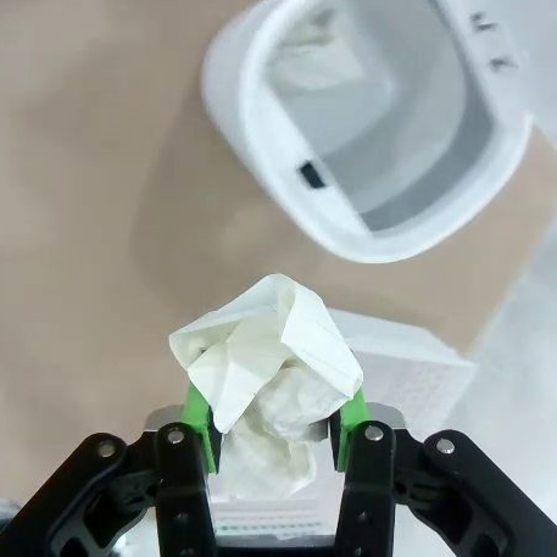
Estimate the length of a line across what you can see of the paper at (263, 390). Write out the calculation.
Real size ≈ 4.2 cm
Edges: (212, 408), (358, 360)
Size in pixels = √((358 − 212)² + (408 − 360)²) = 154 px
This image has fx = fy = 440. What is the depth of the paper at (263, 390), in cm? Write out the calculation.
Distance = focal length × real size ÷ size in pixels = 440 × 4.2 ÷ 154 = 12.0 cm
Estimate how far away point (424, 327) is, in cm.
42.6
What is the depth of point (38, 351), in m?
0.295
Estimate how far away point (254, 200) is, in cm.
30.7
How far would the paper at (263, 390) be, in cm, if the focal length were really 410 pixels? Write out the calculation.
Distance = focal length × real size ÷ size in pixels = 410 × 4.2 ÷ 154 = 11.2 cm
